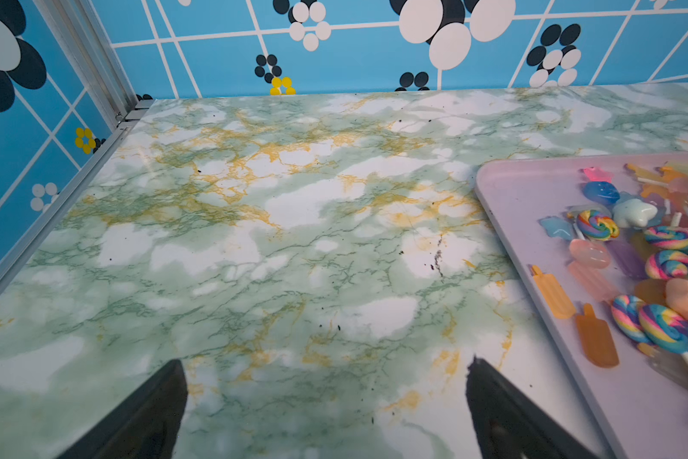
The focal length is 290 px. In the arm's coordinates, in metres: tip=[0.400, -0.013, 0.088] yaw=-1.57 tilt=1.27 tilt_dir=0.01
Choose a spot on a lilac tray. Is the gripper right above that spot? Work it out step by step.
Lilac tray: pixel (659, 426)
Going straight down, the gripper lands at: (324, 432)
Error right in the picture ≈ 0.171 m
Error up in the picture ≈ 0.000 m
Picture right, in the arm's axes = (cos(yaw), sin(yaw)) = (cos(-1.57), sin(-1.57)) = (0.001, -1.000)
Picture up, in the arm's axes = (-sin(yaw), cos(yaw)) = (1.000, 0.001)
Move = error right × picture right + error up × picture up = 0.171 × (0.001, -1.000) + 0.000 × (1.000, 0.001) = (0.000, -0.171) m
New position = tip + move = (0.400, -0.013) + (0.000, -0.171) = (0.400, -0.184) m
Length of the move = √(0.000² + (-0.171)²) = 0.171 m
Lined up (within 0.02 m)? 0.171 ≥ 0.02, so no
